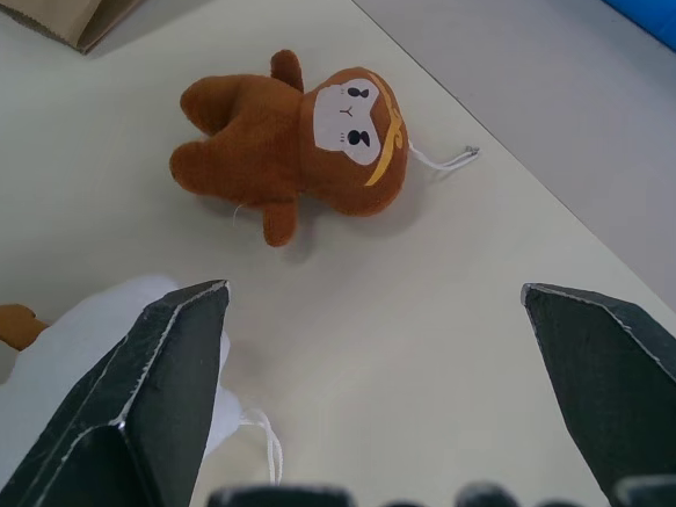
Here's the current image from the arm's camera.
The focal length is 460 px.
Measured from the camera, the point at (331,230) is 23.2 cm away.
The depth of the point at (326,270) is 22.2 cm.
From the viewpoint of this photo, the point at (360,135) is 20.4 cm away.
